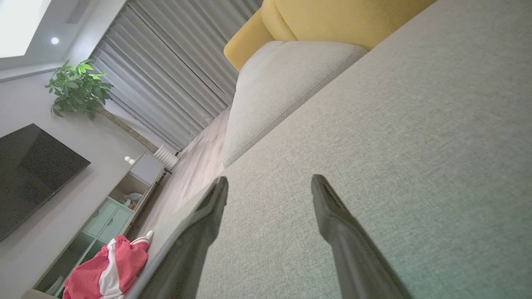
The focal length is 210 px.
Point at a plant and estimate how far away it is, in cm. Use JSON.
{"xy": [78, 89], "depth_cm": 262.4}
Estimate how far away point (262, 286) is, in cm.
19.5
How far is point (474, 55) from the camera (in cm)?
19.4
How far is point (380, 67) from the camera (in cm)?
29.9
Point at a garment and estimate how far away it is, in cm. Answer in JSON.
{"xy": [108, 269], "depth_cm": 38.9}
